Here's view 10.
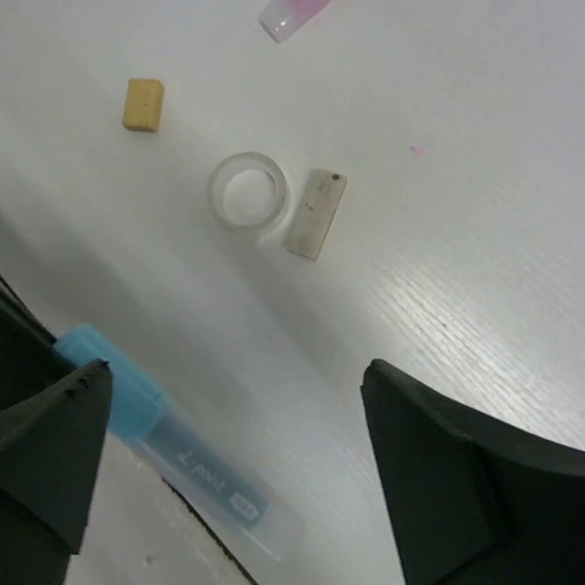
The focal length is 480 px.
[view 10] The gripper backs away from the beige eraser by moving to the right.
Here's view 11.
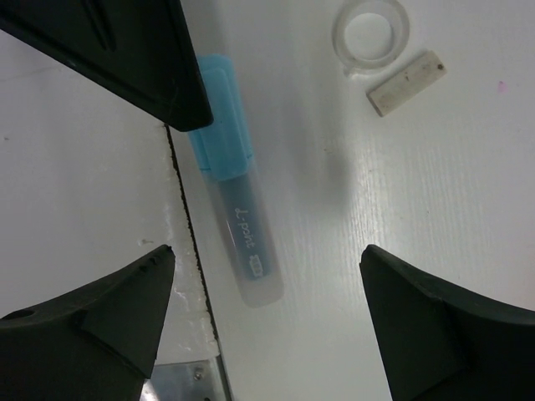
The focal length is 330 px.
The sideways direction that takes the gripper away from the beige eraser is left.
